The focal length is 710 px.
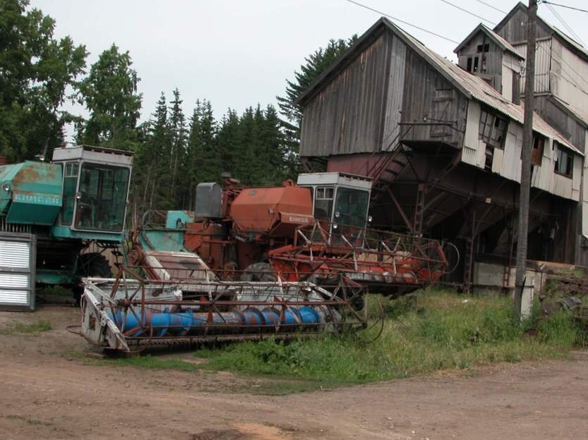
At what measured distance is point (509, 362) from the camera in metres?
15.0

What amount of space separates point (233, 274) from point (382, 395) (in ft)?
36.4

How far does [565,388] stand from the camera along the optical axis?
12076 mm

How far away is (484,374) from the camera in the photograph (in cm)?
1340

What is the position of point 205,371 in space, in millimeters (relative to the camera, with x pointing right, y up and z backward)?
(-1463, -2500, -11753)

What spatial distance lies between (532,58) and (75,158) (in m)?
12.6

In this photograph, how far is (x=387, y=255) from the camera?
19342 mm

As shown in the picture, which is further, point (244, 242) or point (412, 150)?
point (412, 150)

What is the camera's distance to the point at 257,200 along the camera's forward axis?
22.0 meters

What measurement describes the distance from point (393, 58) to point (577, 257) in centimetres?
1525

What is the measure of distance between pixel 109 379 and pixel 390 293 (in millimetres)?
10761

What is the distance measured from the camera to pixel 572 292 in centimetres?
2152

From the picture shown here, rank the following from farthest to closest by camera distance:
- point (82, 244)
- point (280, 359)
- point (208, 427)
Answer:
point (82, 244) → point (280, 359) → point (208, 427)

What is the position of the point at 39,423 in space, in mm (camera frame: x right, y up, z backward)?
(-2632, -2103, -7370)

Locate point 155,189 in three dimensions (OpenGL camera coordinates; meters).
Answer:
(-13.77, 3.06, -70.81)

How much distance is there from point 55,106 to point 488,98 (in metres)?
31.0

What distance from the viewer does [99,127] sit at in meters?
50.0

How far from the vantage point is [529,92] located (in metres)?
18.8

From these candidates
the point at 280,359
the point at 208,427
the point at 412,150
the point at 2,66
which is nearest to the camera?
the point at 208,427

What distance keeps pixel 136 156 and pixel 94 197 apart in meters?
40.8

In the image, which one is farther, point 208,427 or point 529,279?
point 529,279

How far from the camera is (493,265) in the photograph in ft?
107

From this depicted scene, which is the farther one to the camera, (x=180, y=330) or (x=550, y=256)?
(x=550, y=256)
